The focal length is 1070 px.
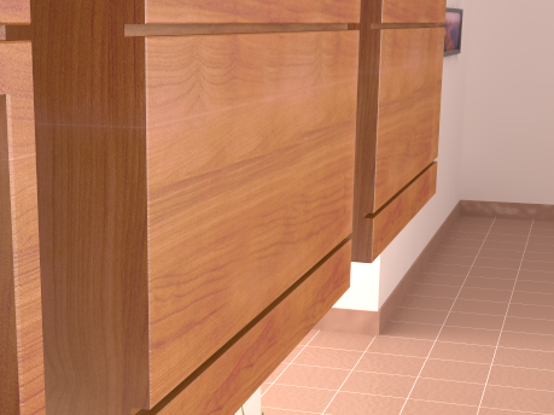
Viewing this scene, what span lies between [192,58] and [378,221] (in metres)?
1.09

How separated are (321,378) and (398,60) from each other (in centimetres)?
190

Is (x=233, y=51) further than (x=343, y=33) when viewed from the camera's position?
No

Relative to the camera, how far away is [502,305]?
4884 millimetres

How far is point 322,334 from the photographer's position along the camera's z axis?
4367mm

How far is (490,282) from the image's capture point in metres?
5.32

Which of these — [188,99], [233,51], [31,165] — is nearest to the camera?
[31,165]

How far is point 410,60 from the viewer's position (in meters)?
2.30

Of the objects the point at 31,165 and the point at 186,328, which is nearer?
the point at 31,165

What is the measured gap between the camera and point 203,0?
1031 millimetres

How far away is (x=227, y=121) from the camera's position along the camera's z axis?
1123 millimetres

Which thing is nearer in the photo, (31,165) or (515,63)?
(31,165)

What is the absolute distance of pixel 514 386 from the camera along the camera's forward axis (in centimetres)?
378

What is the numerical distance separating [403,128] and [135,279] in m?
1.40

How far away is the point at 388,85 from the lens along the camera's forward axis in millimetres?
2047

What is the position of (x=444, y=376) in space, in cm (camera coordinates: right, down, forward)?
(60, 61, 387)

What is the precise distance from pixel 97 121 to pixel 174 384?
0.26m

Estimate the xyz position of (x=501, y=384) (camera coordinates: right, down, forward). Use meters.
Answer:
(0.79, 0.63, 3.80)

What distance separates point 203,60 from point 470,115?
6.24m

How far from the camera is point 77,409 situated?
976 millimetres

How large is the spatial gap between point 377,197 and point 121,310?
112cm

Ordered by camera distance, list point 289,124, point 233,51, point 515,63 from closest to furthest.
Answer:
point 233,51, point 289,124, point 515,63

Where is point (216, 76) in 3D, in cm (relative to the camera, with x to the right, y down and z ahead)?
(-6, -13, 108)
